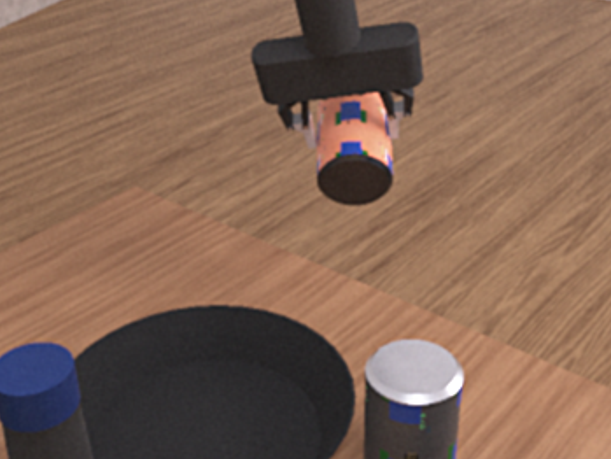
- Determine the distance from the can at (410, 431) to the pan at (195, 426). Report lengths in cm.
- 21.1 centimeters
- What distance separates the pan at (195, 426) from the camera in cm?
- 71.8 centimeters
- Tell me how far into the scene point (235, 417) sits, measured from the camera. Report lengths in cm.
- 72.6 centimeters
